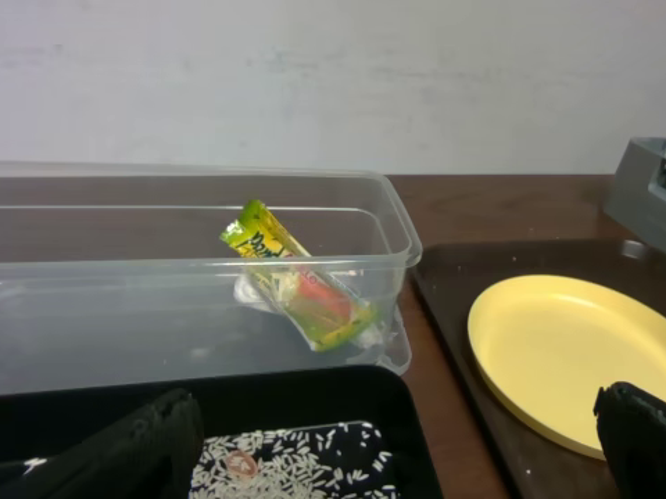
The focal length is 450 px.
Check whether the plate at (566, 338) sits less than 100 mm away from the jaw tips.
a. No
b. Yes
a
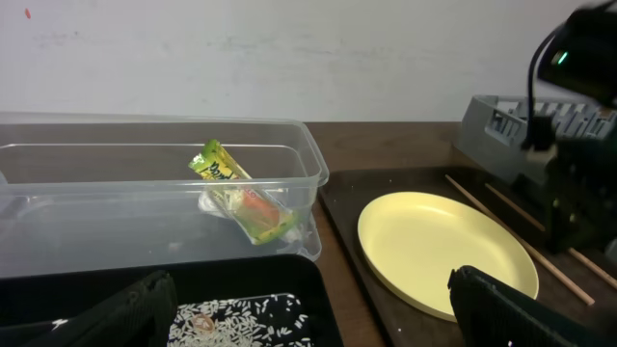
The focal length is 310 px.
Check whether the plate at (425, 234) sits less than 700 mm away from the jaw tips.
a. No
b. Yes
b
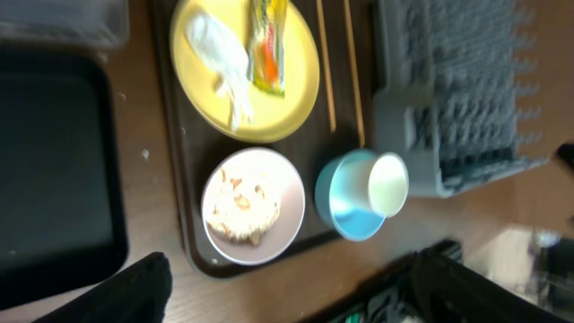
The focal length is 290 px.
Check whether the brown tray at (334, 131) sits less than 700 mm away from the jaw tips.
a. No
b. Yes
b
